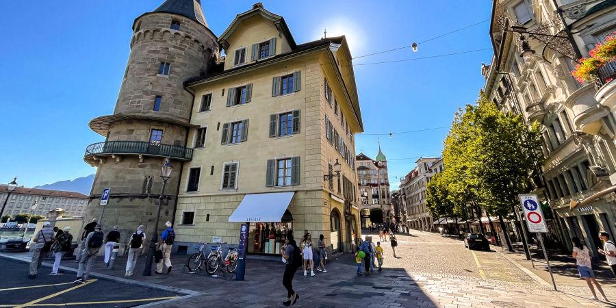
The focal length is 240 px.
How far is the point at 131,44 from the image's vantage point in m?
24.5

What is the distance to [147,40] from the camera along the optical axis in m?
23.0

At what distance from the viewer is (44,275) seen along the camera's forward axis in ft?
32.1

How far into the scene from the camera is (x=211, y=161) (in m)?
19.4

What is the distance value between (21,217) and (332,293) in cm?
11842

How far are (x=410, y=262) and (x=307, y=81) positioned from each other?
47.0 ft

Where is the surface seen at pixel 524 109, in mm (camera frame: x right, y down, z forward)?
(19868, -4112, 22109)

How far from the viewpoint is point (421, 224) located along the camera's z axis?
216ft

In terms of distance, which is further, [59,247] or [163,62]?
[163,62]

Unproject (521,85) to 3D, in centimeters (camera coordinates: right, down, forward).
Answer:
(1879, -606, 2125)

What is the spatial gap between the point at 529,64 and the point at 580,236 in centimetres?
1329

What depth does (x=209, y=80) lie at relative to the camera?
2144 centimetres

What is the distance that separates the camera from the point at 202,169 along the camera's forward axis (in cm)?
1953

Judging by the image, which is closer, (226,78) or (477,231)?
(226,78)

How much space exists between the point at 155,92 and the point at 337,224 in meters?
19.5

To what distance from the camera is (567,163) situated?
17.1 meters

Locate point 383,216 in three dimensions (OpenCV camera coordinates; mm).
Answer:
(24530, 20312, 78188)

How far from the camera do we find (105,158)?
1945 centimetres

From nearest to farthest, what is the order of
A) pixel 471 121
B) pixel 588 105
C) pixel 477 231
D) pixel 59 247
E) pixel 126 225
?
pixel 59 247 → pixel 588 105 → pixel 126 225 → pixel 471 121 → pixel 477 231

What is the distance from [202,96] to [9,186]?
1581cm

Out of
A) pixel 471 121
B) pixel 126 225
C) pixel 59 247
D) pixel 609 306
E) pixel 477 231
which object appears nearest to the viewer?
pixel 609 306

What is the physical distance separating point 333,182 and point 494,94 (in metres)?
26.8
